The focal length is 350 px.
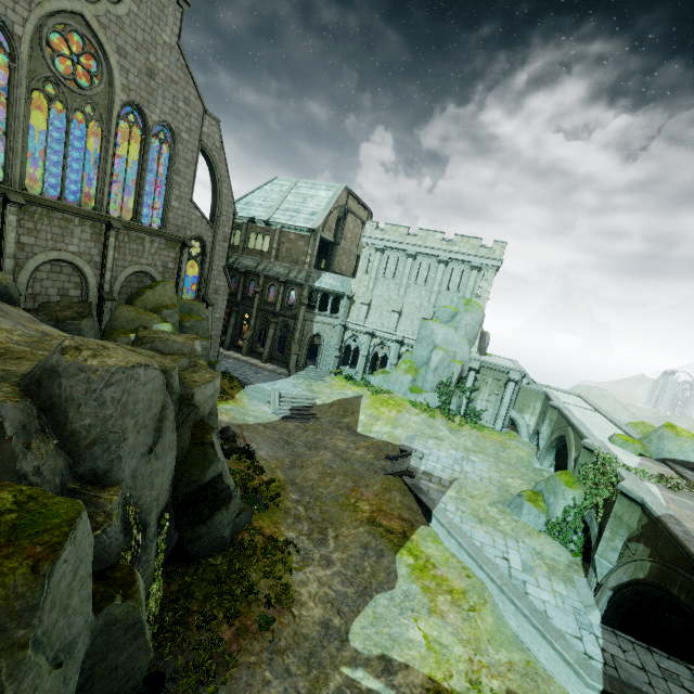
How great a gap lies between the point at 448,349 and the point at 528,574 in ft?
66.4

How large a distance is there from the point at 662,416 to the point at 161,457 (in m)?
94.0

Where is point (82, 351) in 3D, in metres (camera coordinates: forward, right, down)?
(7.93, -6.04, 0.11)

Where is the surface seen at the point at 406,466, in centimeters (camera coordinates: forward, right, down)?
(2097, 357, 724)

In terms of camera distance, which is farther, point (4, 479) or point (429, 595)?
point (429, 595)

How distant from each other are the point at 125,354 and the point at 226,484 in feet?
22.5

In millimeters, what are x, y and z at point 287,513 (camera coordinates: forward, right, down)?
(16922, -2882, 8117)

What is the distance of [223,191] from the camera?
29.0 meters

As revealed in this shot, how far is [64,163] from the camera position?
18656 millimetres

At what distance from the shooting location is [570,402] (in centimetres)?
2933

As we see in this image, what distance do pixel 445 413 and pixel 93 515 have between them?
2752cm

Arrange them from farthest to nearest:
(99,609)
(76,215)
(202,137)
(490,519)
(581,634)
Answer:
(202,137) → (76,215) → (490,519) → (581,634) → (99,609)

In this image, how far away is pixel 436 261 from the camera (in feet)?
112

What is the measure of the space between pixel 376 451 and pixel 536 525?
10332mm

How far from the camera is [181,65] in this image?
22953 mm

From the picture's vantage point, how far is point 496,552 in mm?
15484

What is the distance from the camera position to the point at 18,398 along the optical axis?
7195mm

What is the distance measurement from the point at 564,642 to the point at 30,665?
1468 cm

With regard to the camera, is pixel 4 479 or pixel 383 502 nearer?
pixel 4 479

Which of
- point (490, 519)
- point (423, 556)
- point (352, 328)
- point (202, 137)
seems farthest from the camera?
point (352, 328)

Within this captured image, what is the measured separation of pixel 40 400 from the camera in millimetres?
7535

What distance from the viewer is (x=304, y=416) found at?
90.4 feet

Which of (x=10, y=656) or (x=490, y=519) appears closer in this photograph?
(x=10, y=656)
